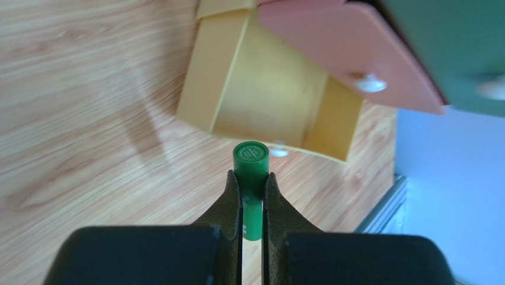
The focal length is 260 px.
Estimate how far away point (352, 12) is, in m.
0.107
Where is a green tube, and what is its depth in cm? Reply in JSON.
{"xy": [251, 151], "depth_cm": 12.0}
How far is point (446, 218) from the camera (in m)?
0.640
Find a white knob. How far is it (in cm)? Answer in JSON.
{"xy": [370, 84], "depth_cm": 17.9}
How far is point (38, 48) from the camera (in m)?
0.146
